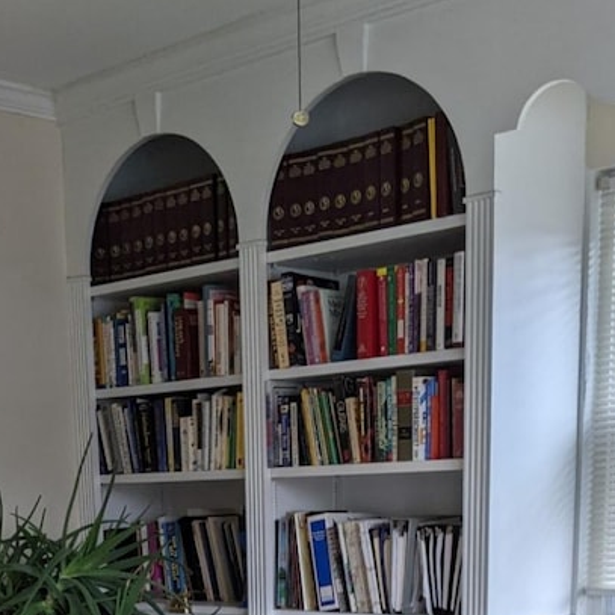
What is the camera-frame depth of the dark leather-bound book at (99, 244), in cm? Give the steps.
Opposite edges: (100, 203), (100, 284)
Physical size across the line of sight ≈ 29.0 cm
Size in pixels = 284 − 203 = 81 px
Focal length ≈ 1090 px
Depth = focal length × physical size ÷ size in pixels = 1090 × 29.0 ÷ 81 = 390.2 cm
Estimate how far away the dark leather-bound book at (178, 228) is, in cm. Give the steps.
Opposite edges: (177, 187), (177, 267)
Physical size across the line of sight ≈ 27.2 cm
Size in pixels = 267 − 187 = 80 px
Depth = focal length × physical size ÷ size in pixels = 1090 × 27.2 ÷ 80 = 370.6 cm
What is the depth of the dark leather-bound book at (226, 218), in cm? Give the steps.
Opposite edges: (221, 176), (224, 259)
Physical size across the line of sight ≈ 26.8 cm
Size in pixels = √((224 − 221)² + (259 − 176)²) = 83 px
Depth = focal length × physical size ÷ size in pixels = 1090 × 26.8 ÷ 83 = 352.0 cm
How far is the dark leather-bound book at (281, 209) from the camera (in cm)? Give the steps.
Opposite edges: (282, 158), (281, 247)
Physical size across the line of sight ≈ 27.3 cm
Size in pixels = √((282 − 281)² + (247 − 158)²) = 89 px
Depth = focal length × physical size ÷ size in pixels = 1090 × 27.3 ÷ 89 = 334.3 cm
